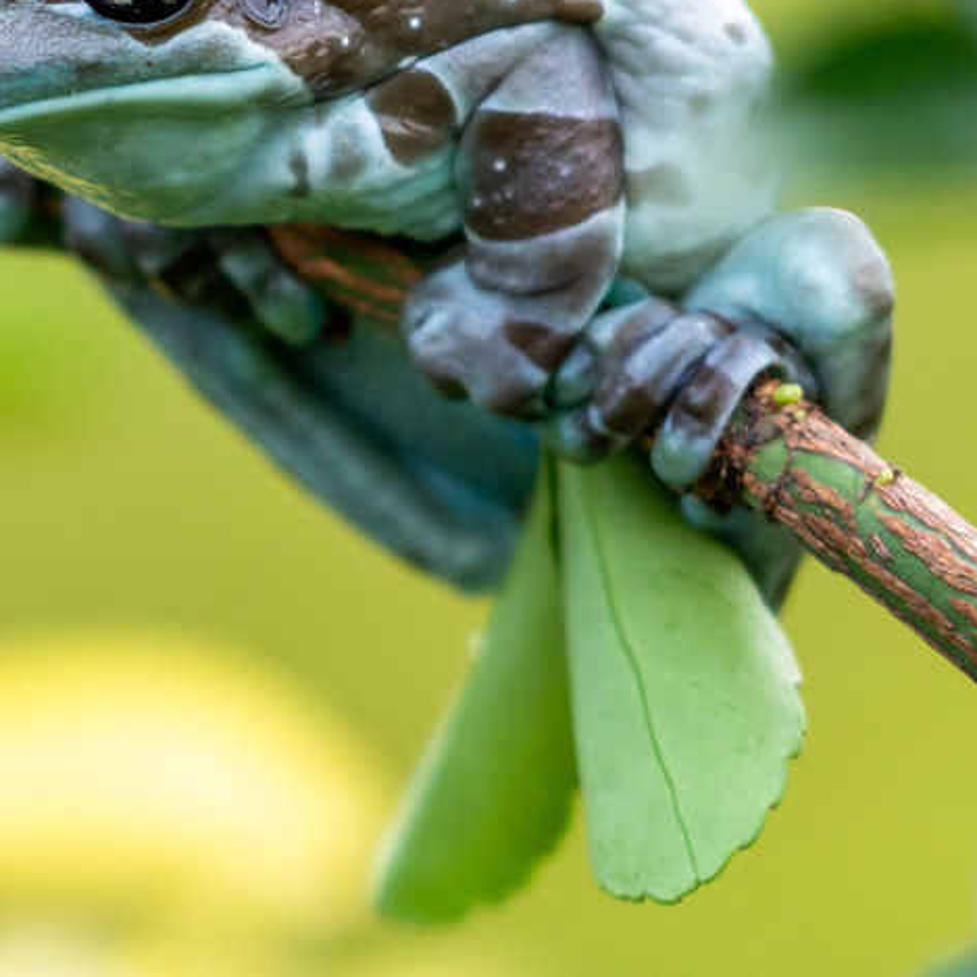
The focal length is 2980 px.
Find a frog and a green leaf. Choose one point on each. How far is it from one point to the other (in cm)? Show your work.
Frog: pixel (384, 101), depth ~ 16.7 cm
Green leaf: pixel (665, 684), depth ~ 16.7 cm
Gap across the image ~ 3.6 cm
Depth gap = 16.7 - 16.7 = 0.0 cm
Distance = sqrt(gap across the image**2 + depth gap**2) = sqrt(3.6**2 + 0.0**2) = 3.6 cm
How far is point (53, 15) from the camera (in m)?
0.159
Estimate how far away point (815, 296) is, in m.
0.168
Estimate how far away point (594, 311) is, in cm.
17.1
